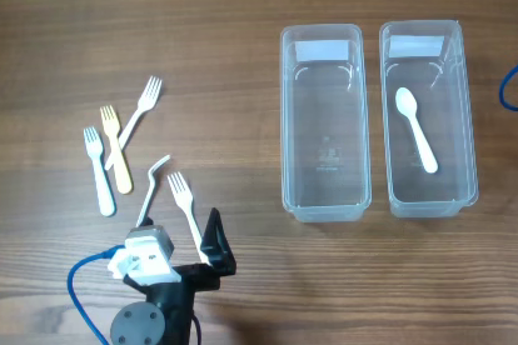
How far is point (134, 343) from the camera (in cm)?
58.3
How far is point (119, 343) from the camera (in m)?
0.583
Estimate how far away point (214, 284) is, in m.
0.721
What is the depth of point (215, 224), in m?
0.734
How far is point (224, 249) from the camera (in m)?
0.746
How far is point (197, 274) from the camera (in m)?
0.691
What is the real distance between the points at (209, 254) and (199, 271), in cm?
2.9
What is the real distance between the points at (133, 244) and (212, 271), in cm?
10.8
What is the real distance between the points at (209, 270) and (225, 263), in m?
0.033
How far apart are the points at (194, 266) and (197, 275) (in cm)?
1.1
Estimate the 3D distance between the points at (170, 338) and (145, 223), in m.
0.204
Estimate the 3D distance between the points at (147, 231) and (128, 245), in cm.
4.6
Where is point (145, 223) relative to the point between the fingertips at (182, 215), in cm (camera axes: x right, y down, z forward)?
-4.8, 1.0, -0.3
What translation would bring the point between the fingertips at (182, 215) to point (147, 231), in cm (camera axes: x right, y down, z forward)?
-4.8, 2.2, 0.4
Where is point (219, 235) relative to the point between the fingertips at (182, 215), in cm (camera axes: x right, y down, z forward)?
5.4, 2.6, -1.7
